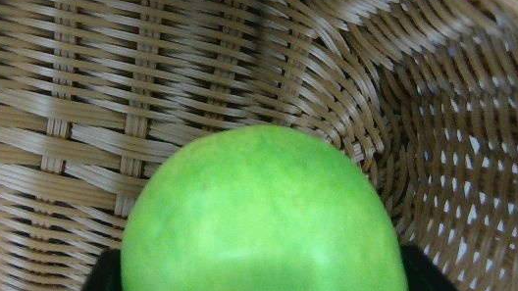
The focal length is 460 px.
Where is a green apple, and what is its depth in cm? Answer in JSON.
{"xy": [259, 230], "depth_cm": 11.8}
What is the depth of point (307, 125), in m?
0.192
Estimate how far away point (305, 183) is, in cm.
12.5
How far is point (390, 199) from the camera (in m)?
0.201
